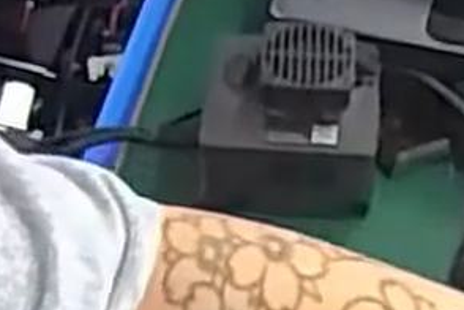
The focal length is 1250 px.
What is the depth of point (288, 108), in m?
0.529
